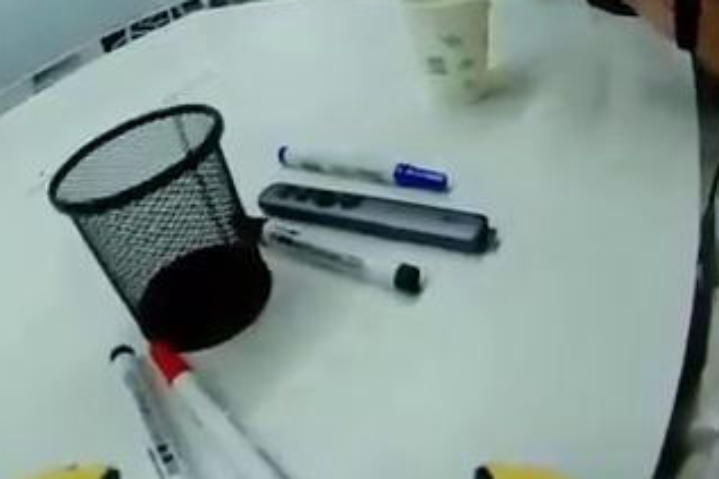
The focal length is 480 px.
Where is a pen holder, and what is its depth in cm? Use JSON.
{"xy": [150, 198], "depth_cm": 18.5}
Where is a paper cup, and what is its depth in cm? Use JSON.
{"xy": [447, 19], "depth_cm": 32.5}
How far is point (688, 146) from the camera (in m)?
0.258
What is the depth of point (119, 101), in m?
0.658
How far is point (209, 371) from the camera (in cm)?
22.7
